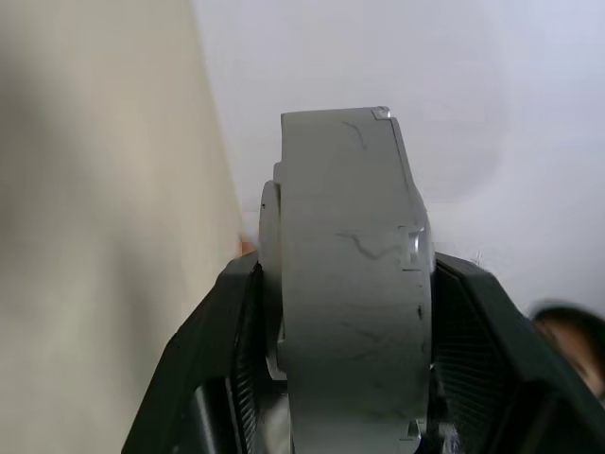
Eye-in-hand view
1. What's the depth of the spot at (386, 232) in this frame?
~3 inches.
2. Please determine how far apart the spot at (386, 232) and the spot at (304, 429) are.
~2 inches.
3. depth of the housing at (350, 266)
~3 inches.
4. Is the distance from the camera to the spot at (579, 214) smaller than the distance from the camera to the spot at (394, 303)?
No.
